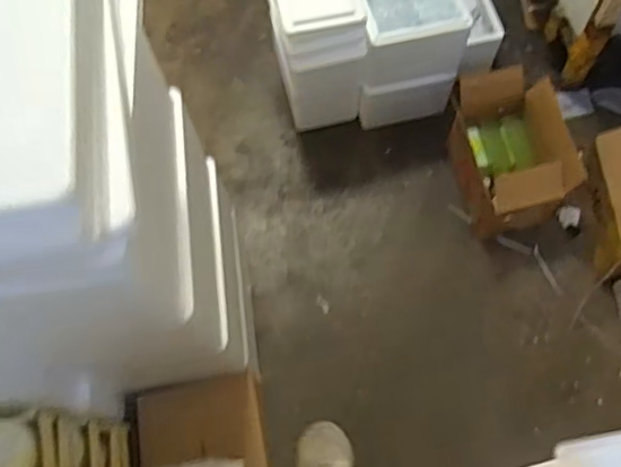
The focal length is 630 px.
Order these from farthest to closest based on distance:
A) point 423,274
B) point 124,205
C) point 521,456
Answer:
point 423,274
point 521,456
point 124,205

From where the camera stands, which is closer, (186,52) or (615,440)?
(615,440)

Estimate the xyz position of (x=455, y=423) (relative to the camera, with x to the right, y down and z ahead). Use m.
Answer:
(0.313, 0.406, 1.371)

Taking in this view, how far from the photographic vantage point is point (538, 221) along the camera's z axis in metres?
1.424

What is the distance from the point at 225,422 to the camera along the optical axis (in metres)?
1.179

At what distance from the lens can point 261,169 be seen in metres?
1.549

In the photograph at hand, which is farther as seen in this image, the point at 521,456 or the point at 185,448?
the point at 521,456

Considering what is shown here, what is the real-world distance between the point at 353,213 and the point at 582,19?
0.699 meters

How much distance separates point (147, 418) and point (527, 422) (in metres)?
0.765

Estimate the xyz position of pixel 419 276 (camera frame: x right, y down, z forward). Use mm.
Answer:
(252, 98, 1460)

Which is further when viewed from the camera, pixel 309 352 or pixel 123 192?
pixel 309 352

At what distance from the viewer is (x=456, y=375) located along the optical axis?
1398 millimetres

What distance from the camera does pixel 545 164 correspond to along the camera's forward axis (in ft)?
4.236

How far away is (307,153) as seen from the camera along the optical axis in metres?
1.573

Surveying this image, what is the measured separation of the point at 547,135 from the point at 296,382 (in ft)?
2.478

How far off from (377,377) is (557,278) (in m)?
0.459

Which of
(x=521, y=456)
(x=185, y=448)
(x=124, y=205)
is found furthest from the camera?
(x=521, y=456)

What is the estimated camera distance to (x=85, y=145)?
0.502 m

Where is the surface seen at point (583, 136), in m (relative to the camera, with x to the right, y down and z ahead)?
(0.676, -0.240, 1.514)

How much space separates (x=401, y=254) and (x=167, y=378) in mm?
671

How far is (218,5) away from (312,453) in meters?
1.169

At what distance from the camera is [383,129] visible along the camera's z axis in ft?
5.185

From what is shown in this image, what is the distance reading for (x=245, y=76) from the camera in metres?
1.646
